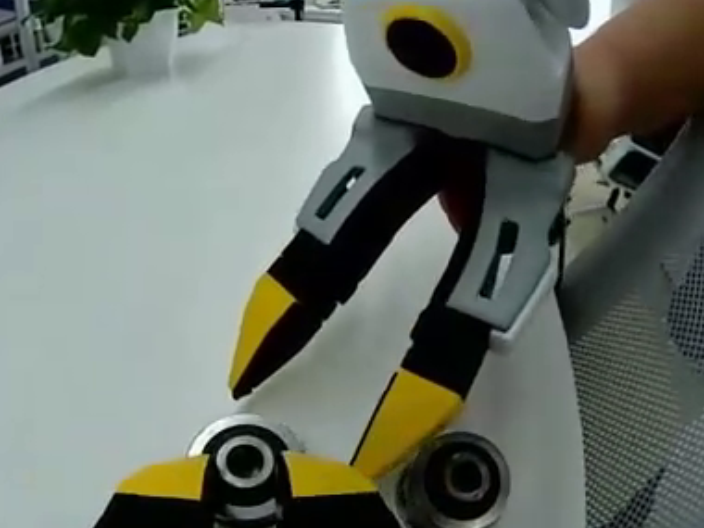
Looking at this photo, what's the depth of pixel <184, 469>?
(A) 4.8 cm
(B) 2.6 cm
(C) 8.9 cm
(C)
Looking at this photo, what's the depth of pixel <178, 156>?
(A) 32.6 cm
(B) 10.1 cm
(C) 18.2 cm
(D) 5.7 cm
(A)
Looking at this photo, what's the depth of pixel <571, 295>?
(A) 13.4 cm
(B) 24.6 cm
(B)
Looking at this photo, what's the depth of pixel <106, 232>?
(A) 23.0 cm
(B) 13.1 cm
(A)
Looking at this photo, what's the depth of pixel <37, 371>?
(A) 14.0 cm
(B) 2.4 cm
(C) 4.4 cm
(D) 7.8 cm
(A)
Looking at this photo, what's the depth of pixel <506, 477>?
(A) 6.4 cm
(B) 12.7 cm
(B)
